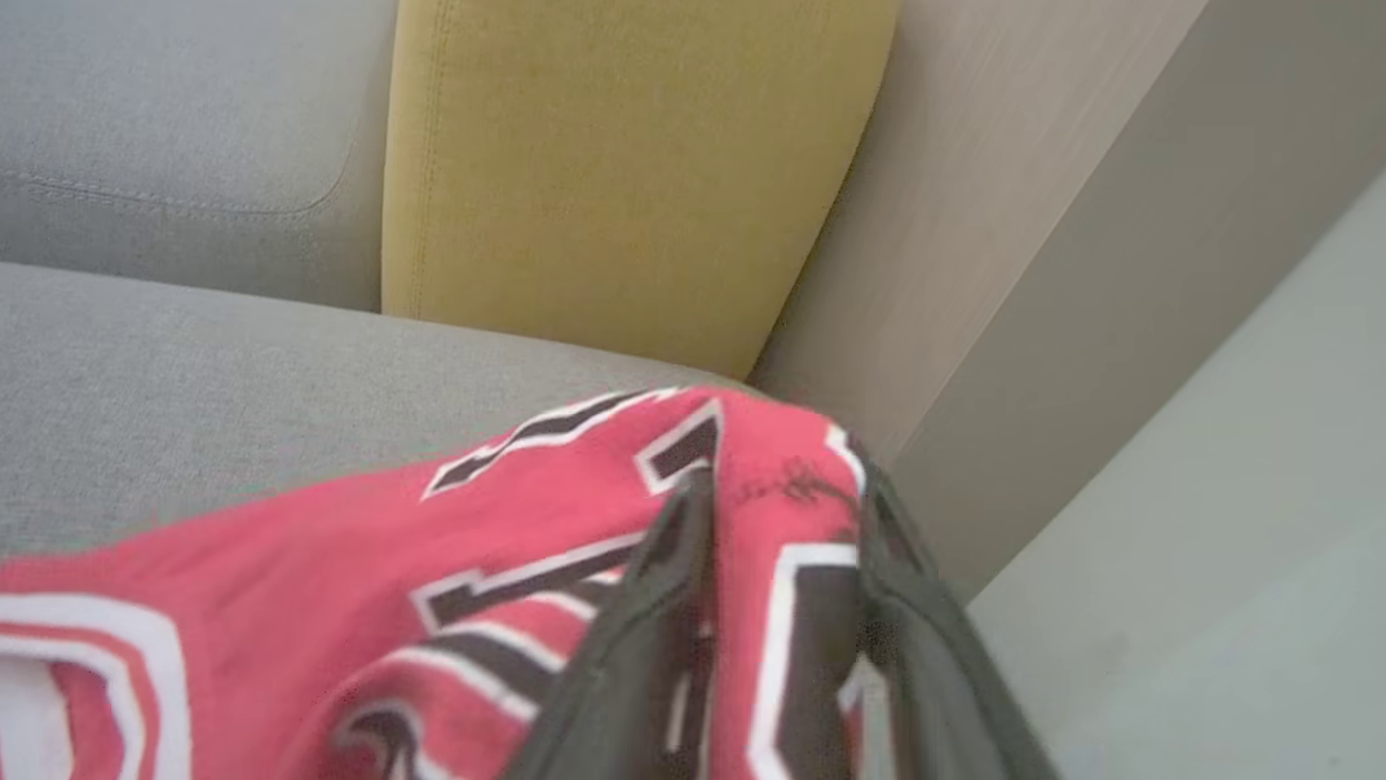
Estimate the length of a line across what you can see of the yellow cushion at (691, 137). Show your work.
True size ≈ 30.8 cm
Edge pixels: (390, 113), (856, 151)
Size in the image = √((856 − 390)² + (151 − 113)²) = 468 px
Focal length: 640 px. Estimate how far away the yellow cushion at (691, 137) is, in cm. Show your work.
Distance from the camera = focal length × true size ÷ size in the image = 640 × 30.8 ÷ 468 = 42.1 cm
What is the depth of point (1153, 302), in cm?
41.1
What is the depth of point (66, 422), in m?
0.221
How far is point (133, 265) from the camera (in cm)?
39.3
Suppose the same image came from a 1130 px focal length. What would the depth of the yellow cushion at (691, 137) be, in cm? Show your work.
Distance from the camera = focal length × true size ÷ size in the image = 1130 × 30.8 ÷ 468 = 74.4 cm
